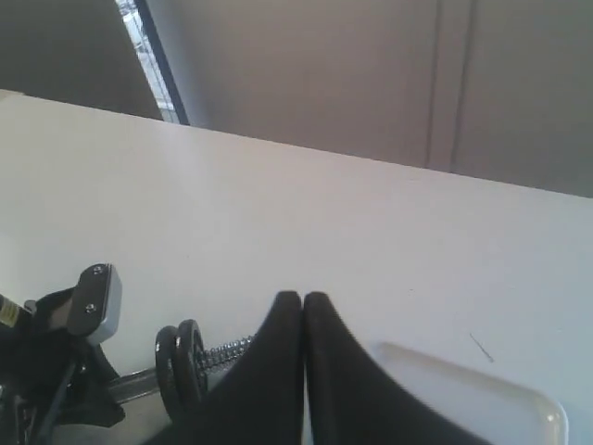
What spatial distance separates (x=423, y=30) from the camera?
34.10 inches

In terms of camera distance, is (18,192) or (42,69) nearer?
(18,192)

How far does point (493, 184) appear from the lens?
69.6 cm

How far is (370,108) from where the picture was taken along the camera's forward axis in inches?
41.18

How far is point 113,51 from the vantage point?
1356 millimetres

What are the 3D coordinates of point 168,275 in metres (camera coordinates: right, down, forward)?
(-0.176, 0.101, 0.632)

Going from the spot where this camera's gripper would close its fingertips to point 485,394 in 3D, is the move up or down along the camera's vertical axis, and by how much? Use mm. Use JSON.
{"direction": "down", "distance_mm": 160}

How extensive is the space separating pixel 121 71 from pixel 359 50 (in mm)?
791

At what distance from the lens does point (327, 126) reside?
1154mm

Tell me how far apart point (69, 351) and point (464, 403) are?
1.220ft

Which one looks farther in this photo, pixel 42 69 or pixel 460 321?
pixel 42 69

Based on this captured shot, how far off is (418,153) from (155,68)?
84.2cm

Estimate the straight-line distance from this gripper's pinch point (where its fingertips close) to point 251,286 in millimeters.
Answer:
491

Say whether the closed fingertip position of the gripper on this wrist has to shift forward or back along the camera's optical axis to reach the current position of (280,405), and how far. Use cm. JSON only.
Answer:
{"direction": "back", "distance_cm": 4.9}

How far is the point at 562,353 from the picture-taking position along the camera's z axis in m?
0.49

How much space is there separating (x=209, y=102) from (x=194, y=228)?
743mm

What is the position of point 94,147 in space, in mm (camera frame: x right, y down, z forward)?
(-395, -107, 906)

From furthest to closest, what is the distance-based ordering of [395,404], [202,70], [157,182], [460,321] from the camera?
1. [202,70]
2. [157,182]
3. [460,321]
4. [395,404]

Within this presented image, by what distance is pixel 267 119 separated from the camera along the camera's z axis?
126.5cm

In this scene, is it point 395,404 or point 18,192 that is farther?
point 18,192

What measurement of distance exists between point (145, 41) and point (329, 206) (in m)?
0.94

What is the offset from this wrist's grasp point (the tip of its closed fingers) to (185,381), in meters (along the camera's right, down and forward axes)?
(-0.096, 0.125, 0.282)

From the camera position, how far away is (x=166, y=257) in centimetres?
65.8

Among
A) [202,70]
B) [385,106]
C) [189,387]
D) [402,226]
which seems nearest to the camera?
[189,387]

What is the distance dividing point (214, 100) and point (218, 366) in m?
0.99

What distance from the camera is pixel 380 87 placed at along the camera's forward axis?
0.99 m

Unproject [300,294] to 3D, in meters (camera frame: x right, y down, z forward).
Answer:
(0.006, 0.117, 0.582)
